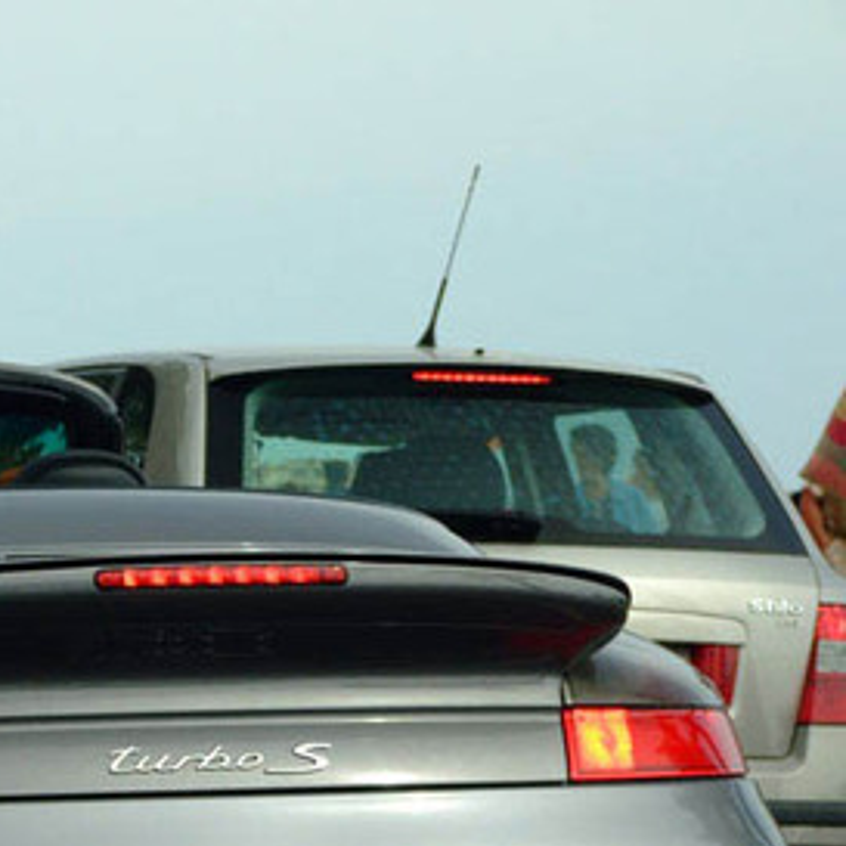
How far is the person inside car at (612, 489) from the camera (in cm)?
1944.2
